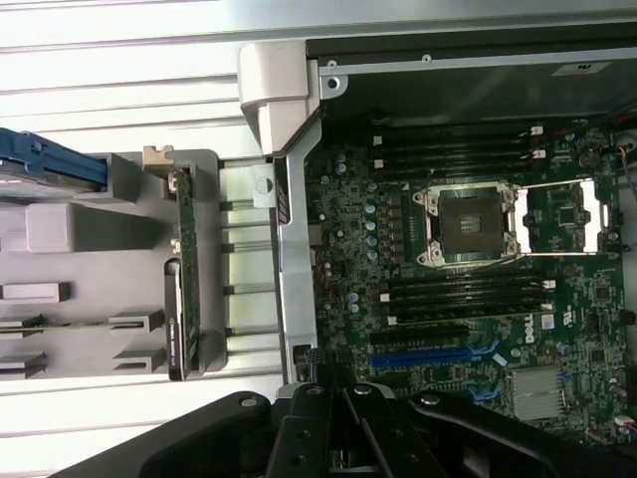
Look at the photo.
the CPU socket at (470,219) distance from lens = 35.4 cm.
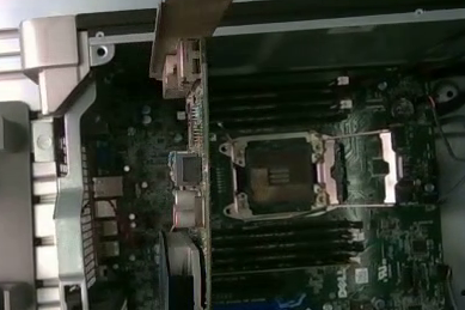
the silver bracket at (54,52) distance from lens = 27.5 cm.
